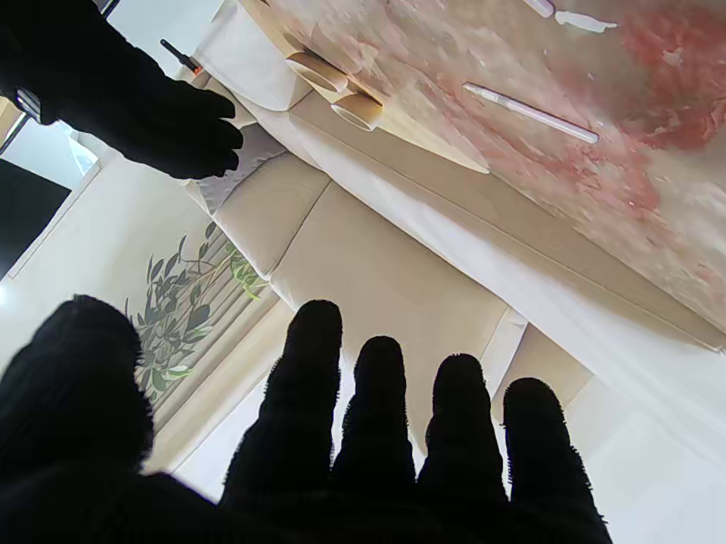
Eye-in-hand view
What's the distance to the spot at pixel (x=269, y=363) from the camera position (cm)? 64.9
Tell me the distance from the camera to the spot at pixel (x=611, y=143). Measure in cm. 32.9
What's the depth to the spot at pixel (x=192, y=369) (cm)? 69.7
